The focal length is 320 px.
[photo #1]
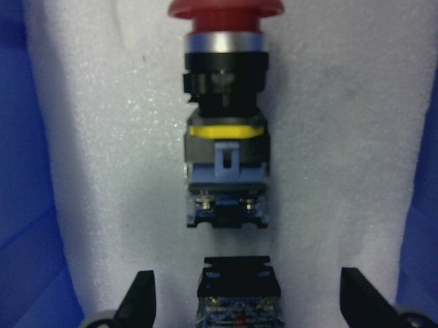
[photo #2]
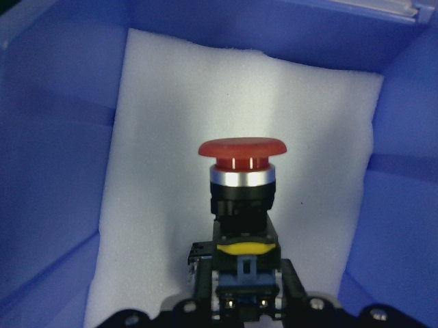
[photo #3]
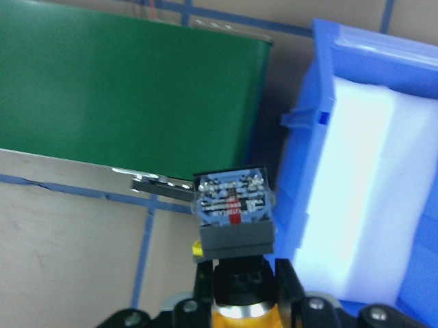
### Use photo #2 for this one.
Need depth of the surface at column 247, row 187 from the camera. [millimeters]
Approx. 140mm.

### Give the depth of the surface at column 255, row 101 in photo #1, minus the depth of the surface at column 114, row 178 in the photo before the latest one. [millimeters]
-120mm.

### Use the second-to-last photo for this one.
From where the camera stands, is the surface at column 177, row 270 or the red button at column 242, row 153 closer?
The red button at column 242, row 153.

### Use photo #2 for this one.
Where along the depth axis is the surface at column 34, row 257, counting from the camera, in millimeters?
Approx. 154mm.

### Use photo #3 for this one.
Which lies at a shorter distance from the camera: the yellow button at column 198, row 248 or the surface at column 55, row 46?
The yellow button at column 198, row 248.

